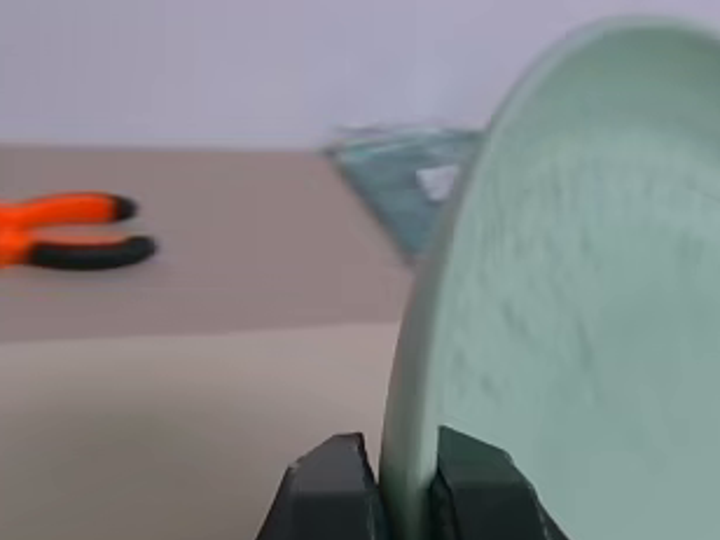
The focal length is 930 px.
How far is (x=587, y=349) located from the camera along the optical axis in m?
0.142

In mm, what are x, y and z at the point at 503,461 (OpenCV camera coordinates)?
(13, 17, 81)

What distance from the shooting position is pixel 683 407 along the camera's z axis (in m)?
0.154

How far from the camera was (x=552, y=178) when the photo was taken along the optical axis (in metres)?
0.147

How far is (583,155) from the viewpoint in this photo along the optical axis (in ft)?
0.507

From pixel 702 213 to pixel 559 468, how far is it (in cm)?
7.1

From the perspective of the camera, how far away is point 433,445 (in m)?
0.083

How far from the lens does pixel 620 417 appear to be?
0.142 meters

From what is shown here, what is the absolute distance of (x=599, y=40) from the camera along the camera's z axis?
0.161 metres

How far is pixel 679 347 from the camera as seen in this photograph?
16.0cm

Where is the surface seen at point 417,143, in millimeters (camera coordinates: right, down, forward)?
(39, -87, 666)

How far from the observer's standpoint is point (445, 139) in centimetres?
67.6

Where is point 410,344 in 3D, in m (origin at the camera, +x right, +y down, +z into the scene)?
(0.005, 0.008, 0.095)

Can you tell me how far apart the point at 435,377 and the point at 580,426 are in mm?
53
